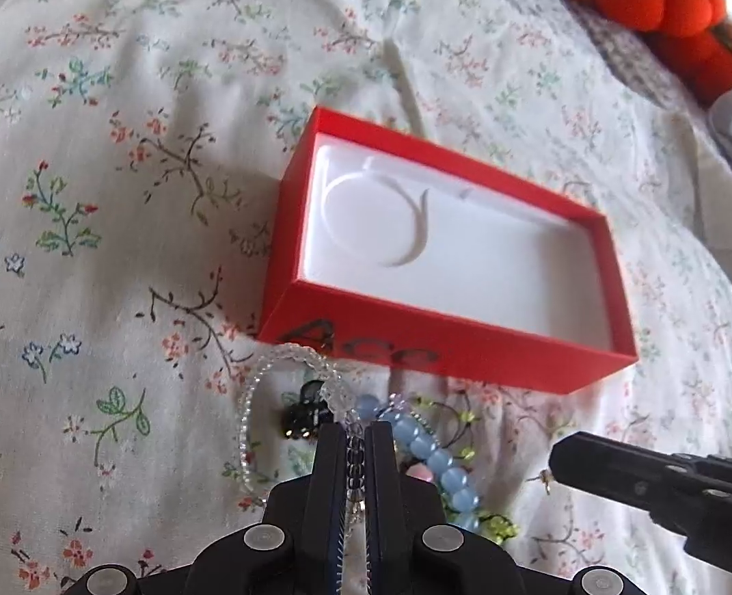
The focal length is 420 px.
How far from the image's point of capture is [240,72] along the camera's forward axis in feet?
0.933

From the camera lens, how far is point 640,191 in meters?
0.500

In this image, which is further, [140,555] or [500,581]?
[140,555]

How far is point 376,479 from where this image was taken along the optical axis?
9.6cm

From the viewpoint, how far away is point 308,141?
0.208 metres

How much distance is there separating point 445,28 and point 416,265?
298 mm

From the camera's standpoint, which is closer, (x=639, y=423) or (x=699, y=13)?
(x=639, y=423)

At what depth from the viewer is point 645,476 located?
14.3 centimetres

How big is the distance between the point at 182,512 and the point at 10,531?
67 millimetres

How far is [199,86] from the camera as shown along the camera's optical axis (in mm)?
257

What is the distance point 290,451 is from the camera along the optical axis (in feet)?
0.646

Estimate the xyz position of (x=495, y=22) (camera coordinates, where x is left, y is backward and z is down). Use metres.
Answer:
(-0.127, -0.430, -0.270)

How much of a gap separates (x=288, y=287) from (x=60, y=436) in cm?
10.2

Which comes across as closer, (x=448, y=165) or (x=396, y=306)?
(x=396, y=306)

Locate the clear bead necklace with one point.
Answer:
(252, 414)

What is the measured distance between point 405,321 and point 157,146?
0.493 ft

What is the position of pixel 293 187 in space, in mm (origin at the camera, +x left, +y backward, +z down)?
(31, -211, -47)

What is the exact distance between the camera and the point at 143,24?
10.47 inches
